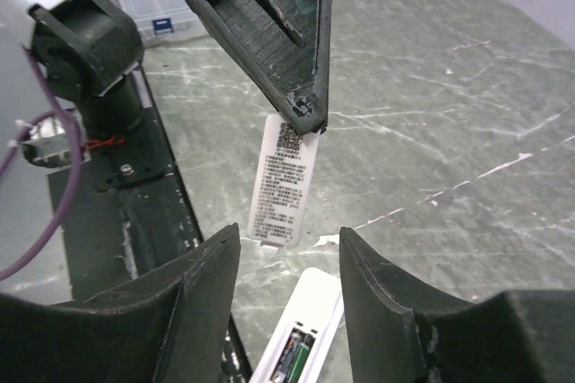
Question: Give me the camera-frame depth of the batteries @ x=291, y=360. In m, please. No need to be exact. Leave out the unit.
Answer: 0.28

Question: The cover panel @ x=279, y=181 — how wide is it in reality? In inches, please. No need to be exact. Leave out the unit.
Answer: 1

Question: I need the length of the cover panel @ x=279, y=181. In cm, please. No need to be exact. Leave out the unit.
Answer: 5

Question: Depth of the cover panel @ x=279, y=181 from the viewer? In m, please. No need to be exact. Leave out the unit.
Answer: 0.15

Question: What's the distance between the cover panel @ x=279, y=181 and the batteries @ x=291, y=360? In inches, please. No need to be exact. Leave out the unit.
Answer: 8

